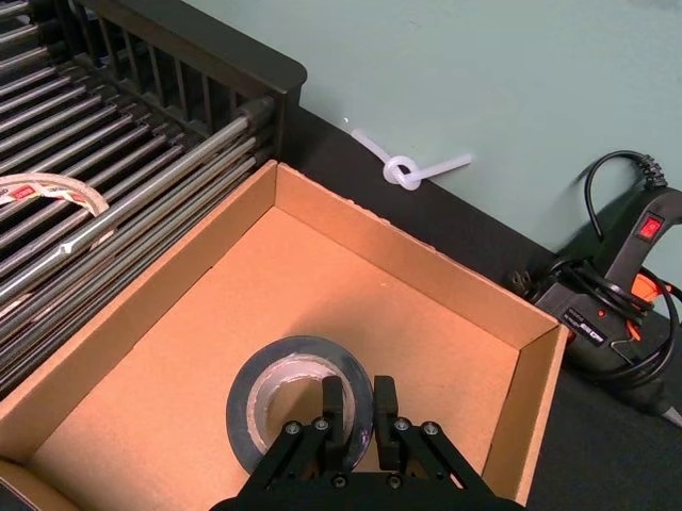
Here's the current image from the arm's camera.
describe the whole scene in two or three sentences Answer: A black two-finger gripper reaches over an open cardboard box with a roll of grey tape in it. To the left is a black-framed rack of metal rods with part of another roll on it. A knotted white strip lies beyond the box, and a black corded tool with a red switch is on the right.
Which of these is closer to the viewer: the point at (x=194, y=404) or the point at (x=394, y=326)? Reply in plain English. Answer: The point at (x=194, y=404) is nearer.
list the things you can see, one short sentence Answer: A cardboard box, a roll of grey tape, a black gripper, a rack of metal rods, part of another roll, a knotted white strip and a black corded tool with a red switch.
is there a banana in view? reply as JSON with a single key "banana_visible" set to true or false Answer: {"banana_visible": false}
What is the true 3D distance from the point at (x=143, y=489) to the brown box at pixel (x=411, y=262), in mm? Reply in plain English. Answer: Looks like 182mm.
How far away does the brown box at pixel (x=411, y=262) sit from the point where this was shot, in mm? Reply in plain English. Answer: 259mm, roughly.
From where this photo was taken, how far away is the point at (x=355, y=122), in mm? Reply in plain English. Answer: The depth is 337mm.
